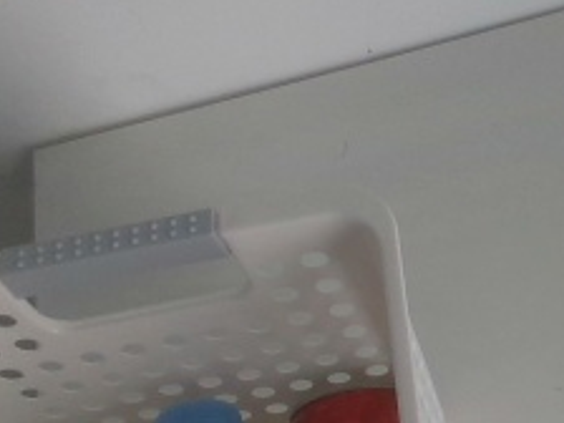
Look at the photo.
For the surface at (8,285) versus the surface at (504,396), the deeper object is the surface at (504,396).
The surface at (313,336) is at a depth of 406 mm.
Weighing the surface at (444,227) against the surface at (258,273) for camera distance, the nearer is the surface at (258,273).
